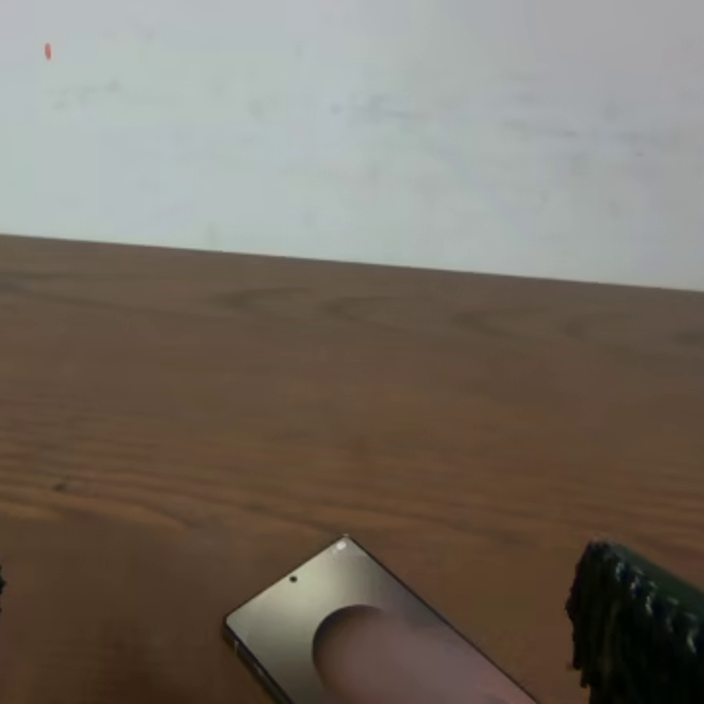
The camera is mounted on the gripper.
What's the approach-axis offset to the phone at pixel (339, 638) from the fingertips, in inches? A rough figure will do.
5
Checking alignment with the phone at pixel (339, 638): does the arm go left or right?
right
